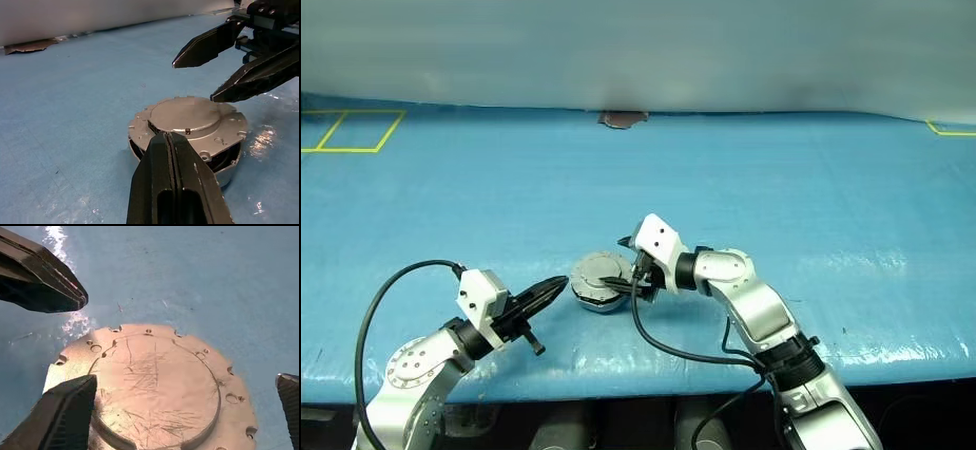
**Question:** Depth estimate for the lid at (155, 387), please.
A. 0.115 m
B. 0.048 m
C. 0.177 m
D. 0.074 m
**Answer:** A. 0.115 m

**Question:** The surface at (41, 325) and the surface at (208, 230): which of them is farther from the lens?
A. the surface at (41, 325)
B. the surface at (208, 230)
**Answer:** B. the surface at (208, 230)

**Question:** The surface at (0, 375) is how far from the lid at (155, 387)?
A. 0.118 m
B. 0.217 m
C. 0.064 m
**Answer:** A. 0.118 m

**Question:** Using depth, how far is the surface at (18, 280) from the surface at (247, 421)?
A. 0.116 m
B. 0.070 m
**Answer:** A. 0.116 m

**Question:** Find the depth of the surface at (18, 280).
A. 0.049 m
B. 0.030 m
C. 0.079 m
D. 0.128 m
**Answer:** D. 0.128 m

